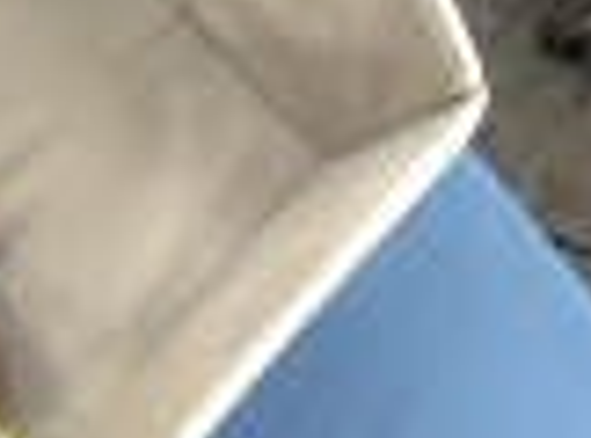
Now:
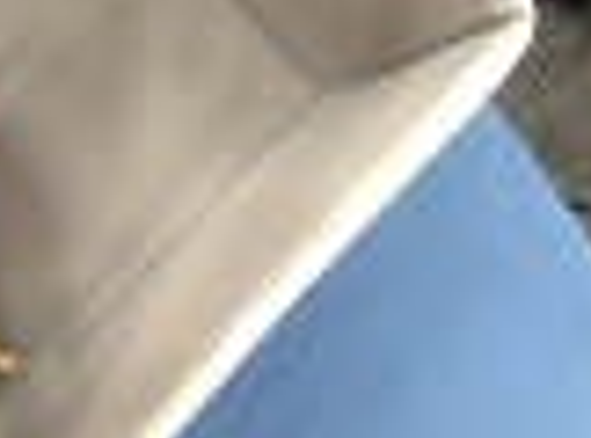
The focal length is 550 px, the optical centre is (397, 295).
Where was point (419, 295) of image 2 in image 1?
[418, 340]
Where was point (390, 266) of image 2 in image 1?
[390, 314]
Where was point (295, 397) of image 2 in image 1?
[307, 437]
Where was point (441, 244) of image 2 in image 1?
[437, 292]
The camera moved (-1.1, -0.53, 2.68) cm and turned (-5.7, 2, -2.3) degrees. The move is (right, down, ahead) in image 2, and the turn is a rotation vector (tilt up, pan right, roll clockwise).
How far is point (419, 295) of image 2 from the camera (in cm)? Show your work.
Match in image 1: (418, 340)
Lens distortion: small
Without the rotation = (418, 340) rotated by (5.7, -2, 2.3) degrees = (398, 286)
Disparity in x = 398 − 419 = -21 px
Pixels from centre = 398 − 397 = 1 px
Depth = (focal length × move right − pixels from centre × move ahead) / disparity = (550 × (-1.1) − 1 × 2.68) / (-21) = (-605 − 2.68) / (-21) = -607.68 / (-21) = 28.9 cm
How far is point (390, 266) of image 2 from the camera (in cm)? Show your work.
Match in image 1: (390, 314)
Lens distortion: small
Without the rotation = (390, 314) rotated by (5.7, -2, 2.3) degrees = (371, 259)
Disparity in x = 371 − 390 = -19 px
Pixels from centre = 371 − 397 = -26 px
Depth = (focal length × move right − pixels from centre × move ahead) / disparity = (550 × (-1.1) − (-26) × 2.68) / (-19) = (-605 − (-69.68)) / (-19) = -535.32 / (-19) = 28.2 cm
